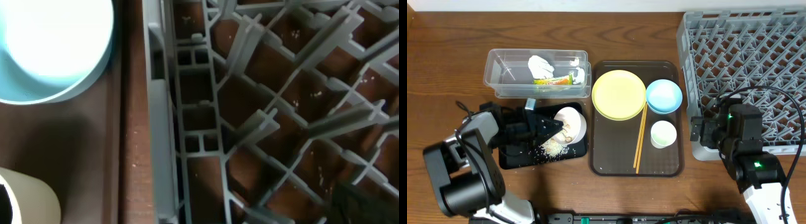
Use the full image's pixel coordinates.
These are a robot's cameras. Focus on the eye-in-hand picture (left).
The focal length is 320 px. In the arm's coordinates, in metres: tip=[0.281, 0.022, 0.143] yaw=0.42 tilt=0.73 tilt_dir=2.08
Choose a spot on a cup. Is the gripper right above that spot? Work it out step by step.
Cup: at (38, 205)
Where the gripper would land: (170, 205)
Gap right in the image ~ -0.085 m
Gap up in the image ~ -0.004 m
Image right, in the arm's axes = (cos(yaw), sin(yaw)) = (cos(0.42), sin(0.42)) = (0.913, 0.408)
Image up, in the arm's axes = (-sin(yaw), cos(yaw)) = (-0.408, 0.913)
Move = gap right * image right + gap up * image up = -0.085 * (0.913, 0.408) + (-0.004) * (-0.408, 0.913) = (-0.076, -0.038) m
Goal = tip + move = (0.281, 0.022) + (-0.076, -0.038) = (0.205, -0.016) m
Length of the move = sqrt((-0.076)**2 + (-0.038)**2) = 0.085 m
Lined up (within 0.02 m)? 0.085 >= 0.02, so no
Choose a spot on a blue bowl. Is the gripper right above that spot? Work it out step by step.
Blue bowl: at (38, 27)
Where the gripper would land: (170, 205)
Gap right in the image ~ -0.120 m
Gap up in the image ~ 0.141 m
Image right, in the arm's axes = (cos(yaw), sin(yaw)) = (cos(0.42), sin(0.42)) = (0.913, 0.408)
Image up, in the arm's axes = (-sin(yaw), cos(yaw)) = (-0.408, 0.913)
Move = gap right * image right + gap up * image up = -0.120 * (0.913, 0.408) + 0.141 * (-0.408, 0.913) = (-0.167, 0.080) m
Goal = tip + move = (0.281, 0.022) + (-0.167, 0.080) = (0.114, 0.102) m
Length of the move = sqrt((-0.167)**2 + 0.080**2) = 0.185 m
Lined up (within 0.02 m)? 0.185 >= 0.02, so no
